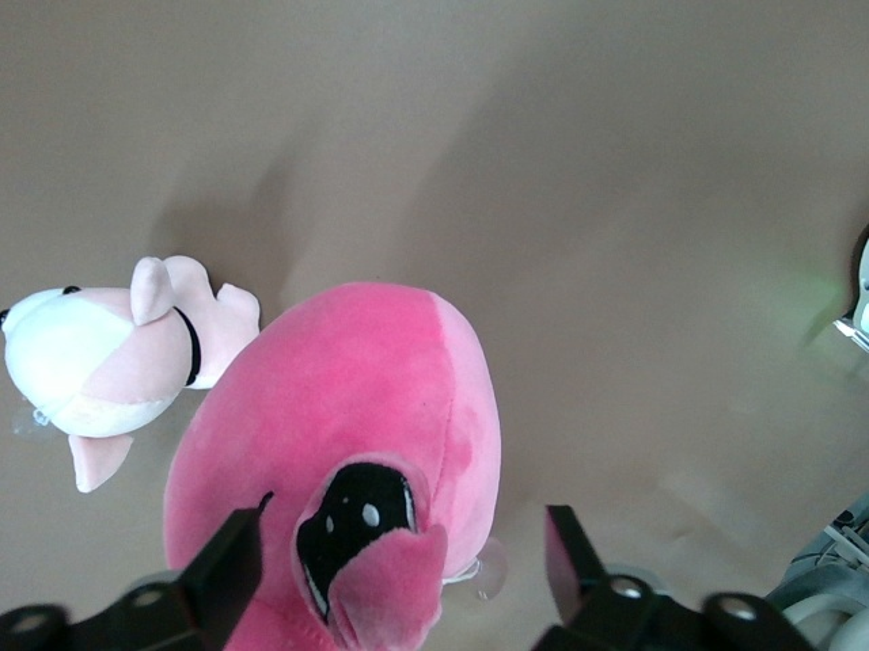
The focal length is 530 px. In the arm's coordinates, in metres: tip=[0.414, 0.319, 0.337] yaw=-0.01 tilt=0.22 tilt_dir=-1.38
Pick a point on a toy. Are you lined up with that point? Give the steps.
Toy: at (357, 414)
Going straight down, the gripper lands at: (403, 518)
Gap right in the image ≈ -0.014 m
Gap up in the image ≈ 0.029 m
Image right, in the arm's axes = (cos(yaw), sin(yaw)) = (cos(-0.01), sin(-0.01)) = (1.000, -0.010)
Image up, in the arm's axes = (-sin(yaw), cos(yaw)) = (0.010, 1.000)
Move = gap right × image right + gap up × image up = -0.014 × (1.000, -0.010) + 0.029 × (0.010, 1.000) = (-0.014, 0.029) m
Goal = tip + move = (0.414, 0.319) + (-0.014, 0.029) = (0.400, 0.348) m
Distance to move = √((-0.014)² + 0.029²) = 0.032 m
Lined up (within 0.02 m)? 0.032 ≥ 0.02, so no
